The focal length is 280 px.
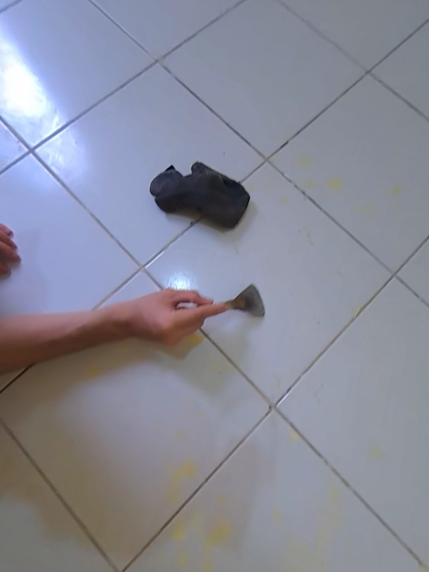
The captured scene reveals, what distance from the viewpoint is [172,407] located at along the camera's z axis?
15.98 inches

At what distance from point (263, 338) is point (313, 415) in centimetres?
13.4

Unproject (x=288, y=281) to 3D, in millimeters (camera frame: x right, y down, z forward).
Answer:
(121, -8, 463)

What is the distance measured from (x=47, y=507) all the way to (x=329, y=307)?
0.501 meters

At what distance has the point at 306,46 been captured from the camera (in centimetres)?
60.4

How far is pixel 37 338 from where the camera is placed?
1.251 ft

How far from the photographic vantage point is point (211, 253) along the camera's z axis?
1.535ft

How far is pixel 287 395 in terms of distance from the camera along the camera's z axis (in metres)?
0.422

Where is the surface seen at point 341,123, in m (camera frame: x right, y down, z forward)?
(0.239, -0.306, 0.533)

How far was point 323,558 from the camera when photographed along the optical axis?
1.236ft

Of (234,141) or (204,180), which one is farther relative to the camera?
(234,141)

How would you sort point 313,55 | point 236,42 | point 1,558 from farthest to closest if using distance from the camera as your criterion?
point 236,42
point 313,55
point 1,558

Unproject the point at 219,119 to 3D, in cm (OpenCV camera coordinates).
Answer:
(0.9, -31.2, 53.3)

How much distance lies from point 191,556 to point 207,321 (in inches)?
12.45

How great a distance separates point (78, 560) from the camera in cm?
37.5

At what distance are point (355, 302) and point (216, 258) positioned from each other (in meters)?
0.236

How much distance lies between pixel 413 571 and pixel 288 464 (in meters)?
0.210

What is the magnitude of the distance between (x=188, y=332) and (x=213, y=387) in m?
0.103

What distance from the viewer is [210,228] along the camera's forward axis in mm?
475

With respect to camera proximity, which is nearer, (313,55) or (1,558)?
(1,558)

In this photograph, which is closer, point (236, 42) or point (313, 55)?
point (313, 55)

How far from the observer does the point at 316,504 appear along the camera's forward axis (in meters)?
0.388

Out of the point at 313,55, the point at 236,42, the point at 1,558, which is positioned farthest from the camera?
the point at 236,42
